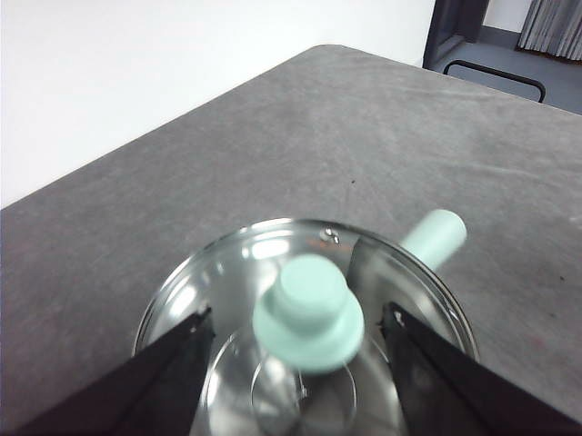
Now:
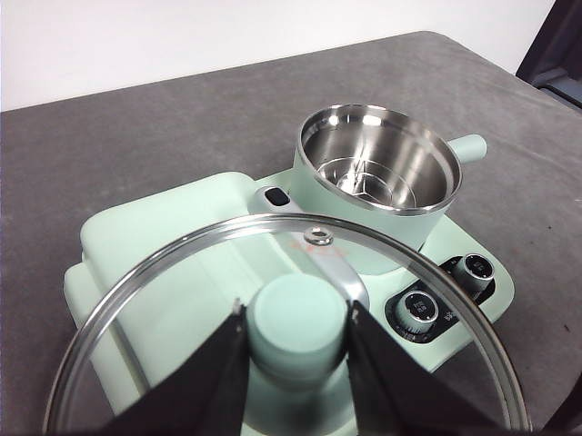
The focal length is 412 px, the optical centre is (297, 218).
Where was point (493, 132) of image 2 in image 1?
[437, 154]
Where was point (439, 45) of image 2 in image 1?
[338, 59]
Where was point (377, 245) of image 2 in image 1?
moved
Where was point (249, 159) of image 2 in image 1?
[117, 324]
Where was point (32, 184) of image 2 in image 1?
out of view
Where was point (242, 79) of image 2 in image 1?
[93, 184]
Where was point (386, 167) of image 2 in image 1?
hidden
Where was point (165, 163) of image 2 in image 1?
out of view
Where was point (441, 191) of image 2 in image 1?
hidden
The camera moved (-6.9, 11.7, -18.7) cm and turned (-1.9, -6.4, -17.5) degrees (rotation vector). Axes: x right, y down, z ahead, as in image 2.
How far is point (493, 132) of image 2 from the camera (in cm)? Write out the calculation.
Match in image 1: (437, 154)
Lens distortion: small
Corrected for the turn = (437, 154) rotated by (1.9, 6.4, 17.5) degrees = (506, 191)
Shift in y = 191 - 132 = 59 px
Pixels from centre = 191 - 218 = -27 px
Depth = (focal length * move down - pixels from centre * move ahead) / shift = (412 * 11.7 - (-27) * (-18.7)) / 59 = (4820.4 - 504.9) / 59 = 4315.5 / 59 = 73.1 cm
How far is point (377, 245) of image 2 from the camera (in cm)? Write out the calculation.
Match in image 1: it moved, so can't triangulate
Estimated depth ≈ 19.6 cm
